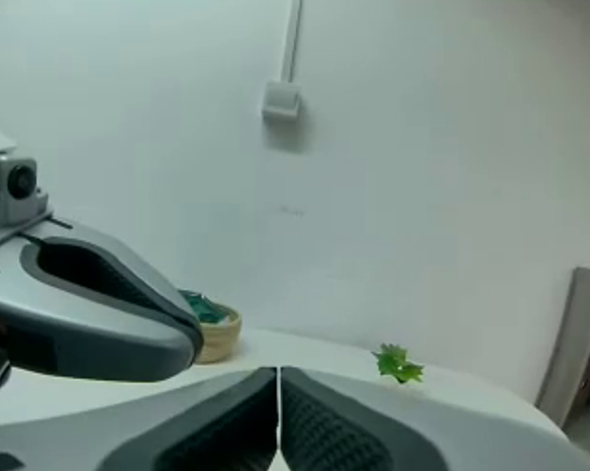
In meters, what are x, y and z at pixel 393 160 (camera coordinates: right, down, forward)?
(0.262, -0.198, 0.740)

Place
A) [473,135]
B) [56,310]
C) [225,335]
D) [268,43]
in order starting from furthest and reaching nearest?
[473,135] > [268,43] > [225,335] > [56,310]

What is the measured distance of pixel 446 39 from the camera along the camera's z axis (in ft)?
2.389

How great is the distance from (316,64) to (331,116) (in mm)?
150

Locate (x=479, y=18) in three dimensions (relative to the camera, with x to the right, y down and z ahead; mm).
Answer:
(621, -707, 734)

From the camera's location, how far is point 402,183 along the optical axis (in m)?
0.747

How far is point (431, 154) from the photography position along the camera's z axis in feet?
2.458

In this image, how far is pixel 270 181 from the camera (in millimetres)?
715

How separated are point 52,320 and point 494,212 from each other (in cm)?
98.4

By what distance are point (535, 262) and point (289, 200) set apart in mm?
831

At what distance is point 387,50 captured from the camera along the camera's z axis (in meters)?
0.715

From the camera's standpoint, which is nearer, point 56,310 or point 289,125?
point 56,310

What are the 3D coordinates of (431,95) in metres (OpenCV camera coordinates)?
(0.391, -0.394, 0.736)

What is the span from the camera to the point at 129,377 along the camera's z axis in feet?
0.307

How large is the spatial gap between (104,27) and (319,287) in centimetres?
98.4

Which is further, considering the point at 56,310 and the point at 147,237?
the point at 147,237

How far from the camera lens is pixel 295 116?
2.198 ft

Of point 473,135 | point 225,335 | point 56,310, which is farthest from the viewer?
point 473,135

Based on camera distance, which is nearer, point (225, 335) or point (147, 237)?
point (225, 335)

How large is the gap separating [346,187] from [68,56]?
0.919m

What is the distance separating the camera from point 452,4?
28.41 inches

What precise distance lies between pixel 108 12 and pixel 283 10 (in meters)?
0.535

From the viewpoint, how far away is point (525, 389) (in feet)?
2.795
